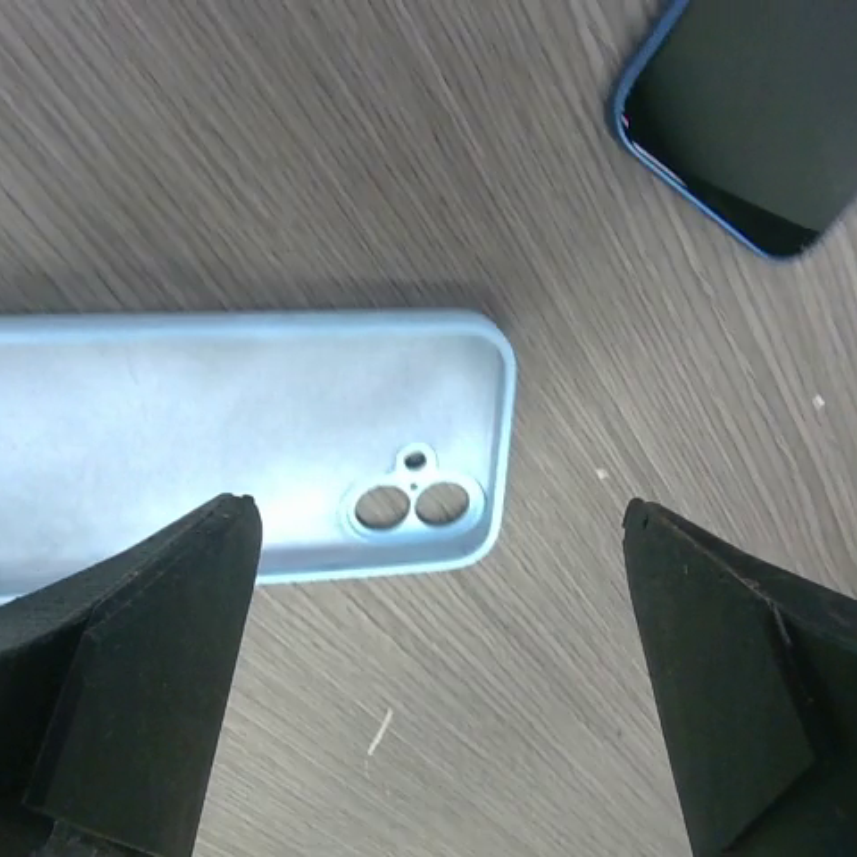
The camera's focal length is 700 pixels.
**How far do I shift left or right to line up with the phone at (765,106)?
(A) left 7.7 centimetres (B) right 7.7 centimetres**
(B)

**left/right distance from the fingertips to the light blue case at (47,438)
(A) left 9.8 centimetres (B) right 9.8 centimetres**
(A)

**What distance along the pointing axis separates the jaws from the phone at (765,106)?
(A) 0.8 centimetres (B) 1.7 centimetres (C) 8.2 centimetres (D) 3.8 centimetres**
(C)

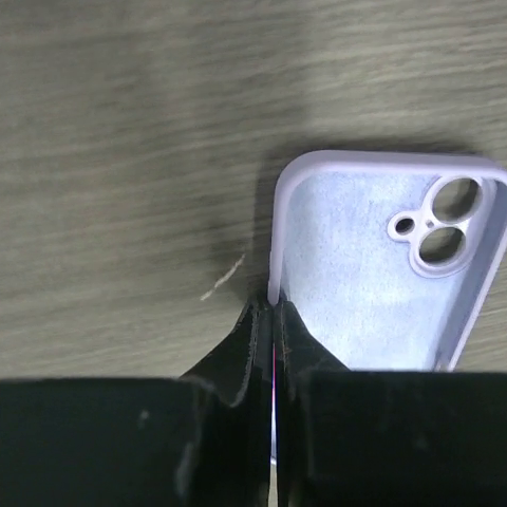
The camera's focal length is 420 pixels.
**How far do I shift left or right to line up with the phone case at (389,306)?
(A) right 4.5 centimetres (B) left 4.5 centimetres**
(A)

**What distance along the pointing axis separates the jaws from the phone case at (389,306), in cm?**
0.6 centimetres

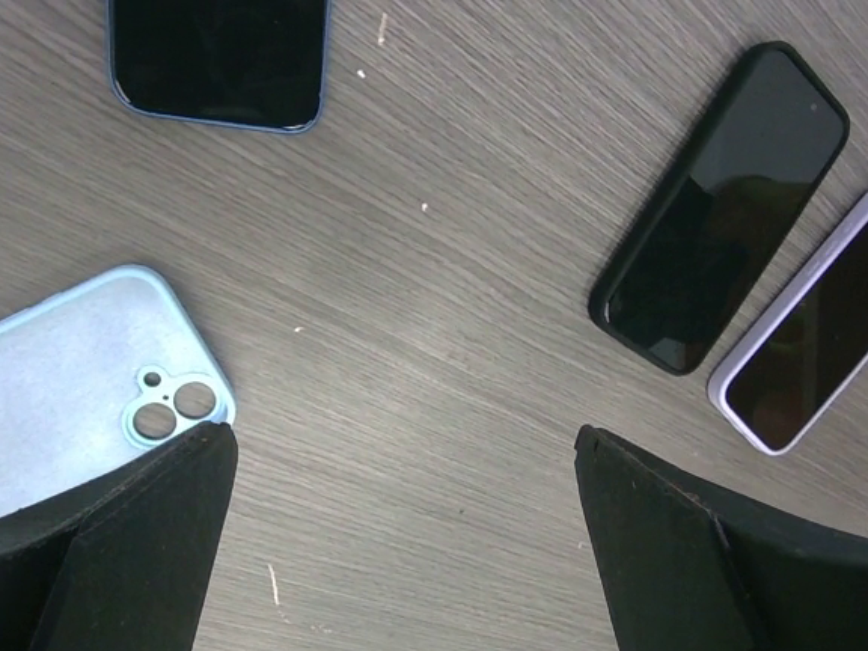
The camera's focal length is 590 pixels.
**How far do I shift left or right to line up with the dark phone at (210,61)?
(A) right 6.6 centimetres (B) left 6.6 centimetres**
(B)

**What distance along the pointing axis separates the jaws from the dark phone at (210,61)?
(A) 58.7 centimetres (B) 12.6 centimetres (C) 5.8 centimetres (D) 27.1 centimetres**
(B)

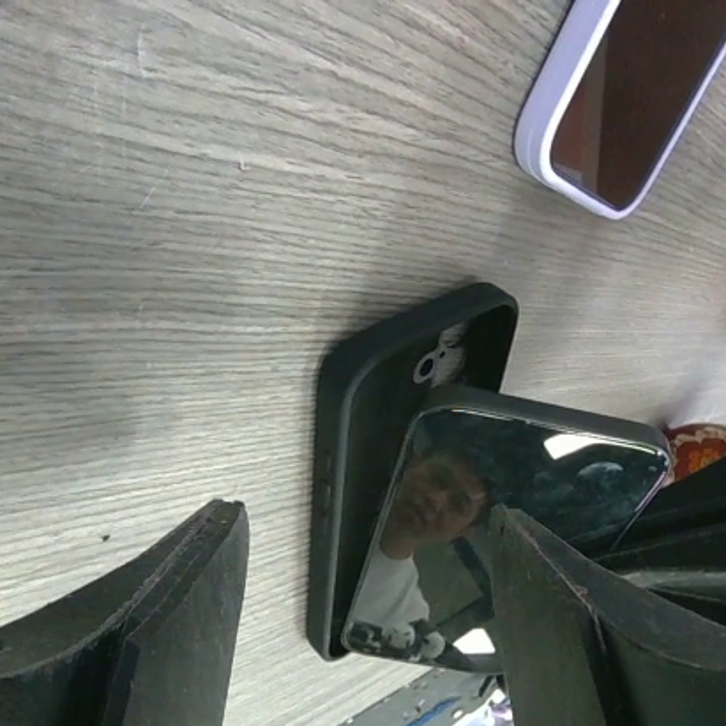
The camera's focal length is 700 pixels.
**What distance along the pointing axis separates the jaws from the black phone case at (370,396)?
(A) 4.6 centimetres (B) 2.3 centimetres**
(A)

